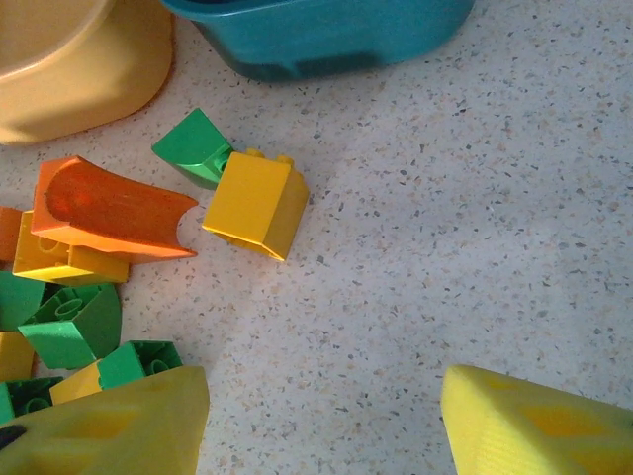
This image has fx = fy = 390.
In the gripper's forward direction, the gap from the tips to the green lego at <73, 331> measures 7.2 cm.
Distance from the claw tips to the yellow lego at <255, 210> is estimated at 9.4 cm.
From the end effector fingertips to the green brick at <136, 360> it is 10.6 cm.
